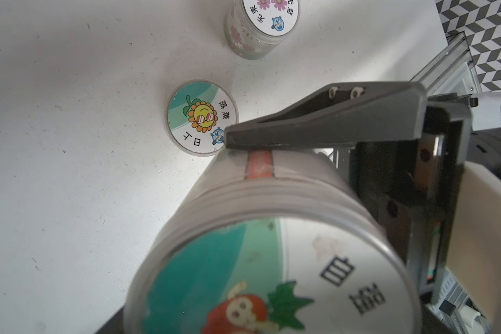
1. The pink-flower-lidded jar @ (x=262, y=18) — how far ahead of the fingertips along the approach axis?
Roughly 25.7cm.
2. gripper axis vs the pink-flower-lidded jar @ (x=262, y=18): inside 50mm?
No.
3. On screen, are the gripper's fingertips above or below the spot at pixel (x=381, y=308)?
Above.
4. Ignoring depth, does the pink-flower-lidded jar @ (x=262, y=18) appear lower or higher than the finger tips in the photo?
Higher.
